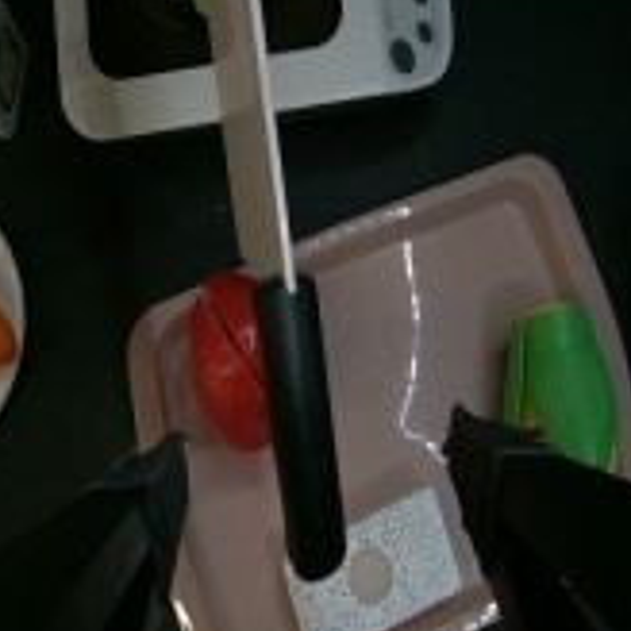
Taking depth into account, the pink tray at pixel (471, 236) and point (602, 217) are 70 millimetres apart.
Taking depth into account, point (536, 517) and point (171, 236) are 242 millimetres apart.
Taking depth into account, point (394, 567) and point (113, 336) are 160 millimetres apart.
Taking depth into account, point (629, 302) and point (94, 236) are 275 millimetres apart.
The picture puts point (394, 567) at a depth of 274 millimetres.
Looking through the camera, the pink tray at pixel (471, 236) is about 314 millimetres away.
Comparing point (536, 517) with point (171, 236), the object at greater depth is point (171, 236).
